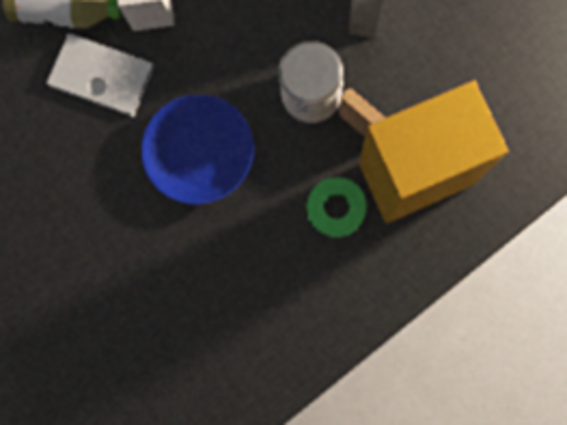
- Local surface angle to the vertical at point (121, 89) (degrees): 90
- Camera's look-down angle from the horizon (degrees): 83
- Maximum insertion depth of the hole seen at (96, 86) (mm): 10
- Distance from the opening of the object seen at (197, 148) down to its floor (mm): 30
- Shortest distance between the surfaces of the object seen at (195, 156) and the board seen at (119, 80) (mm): 36
